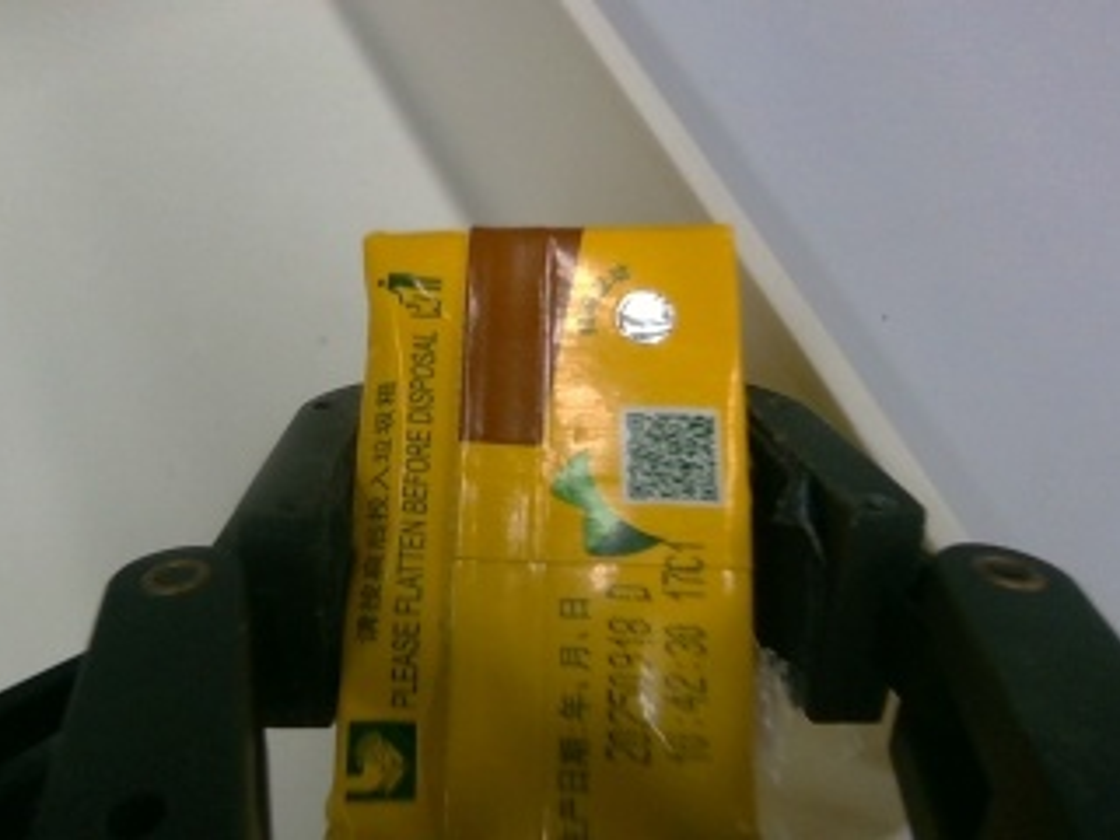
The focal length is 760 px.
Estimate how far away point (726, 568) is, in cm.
7.6
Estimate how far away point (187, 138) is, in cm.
20.9
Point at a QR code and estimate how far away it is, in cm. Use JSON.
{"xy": [670, 435], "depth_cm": 8.0}
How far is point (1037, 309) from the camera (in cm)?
18.9
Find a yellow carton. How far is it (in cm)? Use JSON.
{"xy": [547, 712], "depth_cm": 7.4}
